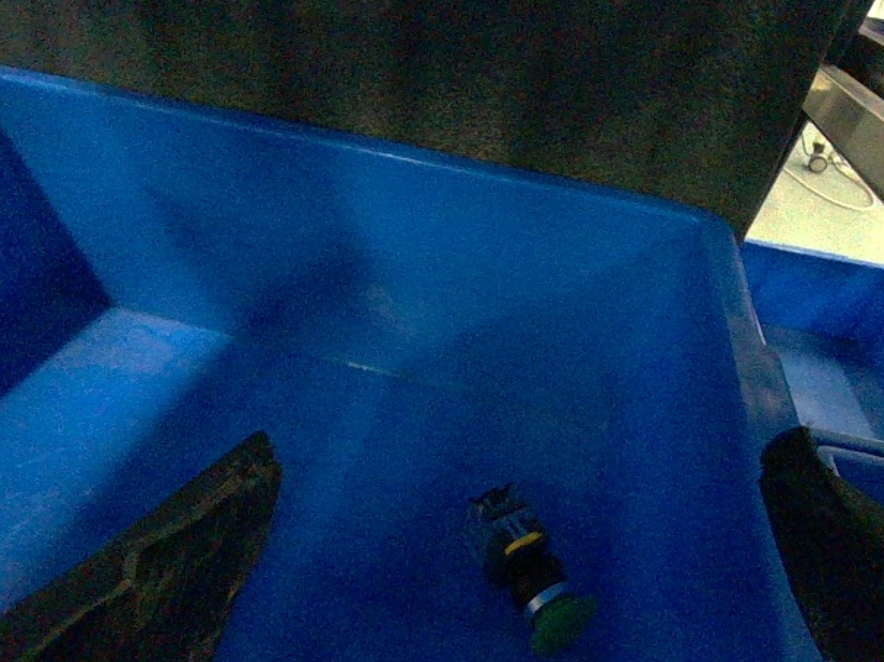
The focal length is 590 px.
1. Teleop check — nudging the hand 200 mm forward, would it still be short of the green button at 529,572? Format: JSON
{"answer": false}
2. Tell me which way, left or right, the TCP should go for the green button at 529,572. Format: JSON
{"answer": "right"}
